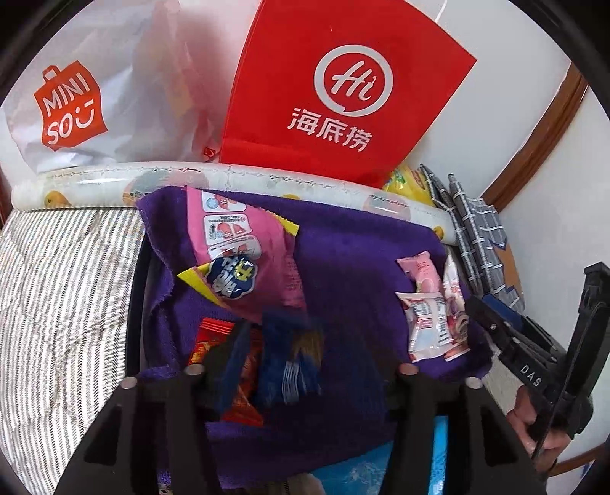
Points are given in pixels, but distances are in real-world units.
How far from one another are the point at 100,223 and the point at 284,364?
0.689ft

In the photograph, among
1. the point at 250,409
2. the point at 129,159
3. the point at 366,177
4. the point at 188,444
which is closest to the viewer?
the point at 188,444

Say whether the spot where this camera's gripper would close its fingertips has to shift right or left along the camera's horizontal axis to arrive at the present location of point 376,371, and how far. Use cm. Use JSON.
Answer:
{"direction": "right", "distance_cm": 2.8}

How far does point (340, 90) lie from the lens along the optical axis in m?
0.185

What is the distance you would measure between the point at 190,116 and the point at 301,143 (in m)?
0.129

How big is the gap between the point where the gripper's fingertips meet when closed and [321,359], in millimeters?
32

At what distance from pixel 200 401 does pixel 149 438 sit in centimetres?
2.6

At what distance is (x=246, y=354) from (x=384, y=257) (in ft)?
0.665

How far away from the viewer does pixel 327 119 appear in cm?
21.4

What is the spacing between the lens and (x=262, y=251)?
5.15 inches

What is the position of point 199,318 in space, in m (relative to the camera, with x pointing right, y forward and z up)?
(-0.071, 0.150, -0.037)

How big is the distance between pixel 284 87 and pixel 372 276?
0.211 meters

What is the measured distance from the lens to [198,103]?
19.8cm

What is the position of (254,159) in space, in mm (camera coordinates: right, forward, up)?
(-52, 243, 119)

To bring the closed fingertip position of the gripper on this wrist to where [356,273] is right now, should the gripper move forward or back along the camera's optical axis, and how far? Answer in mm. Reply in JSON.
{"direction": "forward", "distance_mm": 97}

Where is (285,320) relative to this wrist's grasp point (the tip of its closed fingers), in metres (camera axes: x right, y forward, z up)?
(-0.009, 0.010, 0.001)

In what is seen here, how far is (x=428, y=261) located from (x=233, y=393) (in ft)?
0.805

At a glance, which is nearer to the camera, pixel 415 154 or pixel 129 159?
pixel 129 159

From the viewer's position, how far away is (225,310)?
0.161 metres

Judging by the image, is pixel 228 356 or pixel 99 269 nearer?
pixel 228 356

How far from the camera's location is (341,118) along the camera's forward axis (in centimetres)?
21.4

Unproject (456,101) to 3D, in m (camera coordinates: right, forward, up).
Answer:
(0.290, 0.281, 0.304)

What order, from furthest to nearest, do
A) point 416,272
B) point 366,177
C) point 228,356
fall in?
point 366,177 > point 416,272 > point 228,356

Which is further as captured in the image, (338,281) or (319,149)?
(319,149)

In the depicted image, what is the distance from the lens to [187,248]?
170 millimetres

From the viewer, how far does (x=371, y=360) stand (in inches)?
3.27

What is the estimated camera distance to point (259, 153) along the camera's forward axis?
238mm
